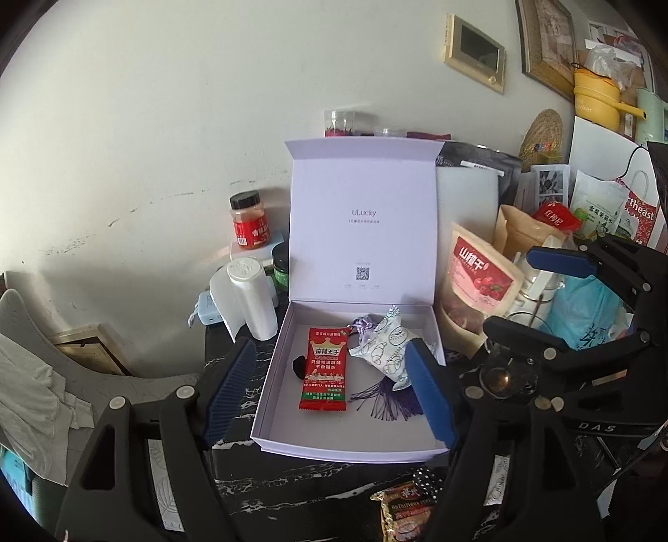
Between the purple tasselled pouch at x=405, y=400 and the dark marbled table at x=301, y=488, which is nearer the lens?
The dark marbled table
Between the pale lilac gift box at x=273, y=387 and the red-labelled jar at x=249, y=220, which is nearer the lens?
The pale lilac gift box
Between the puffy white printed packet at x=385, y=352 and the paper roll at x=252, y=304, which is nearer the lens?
The puffy white printed packet
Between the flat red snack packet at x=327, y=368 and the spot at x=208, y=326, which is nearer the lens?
The flat red snack packet at x=327, y=368
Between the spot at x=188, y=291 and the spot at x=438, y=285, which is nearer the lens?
The spot at x=438, y=285
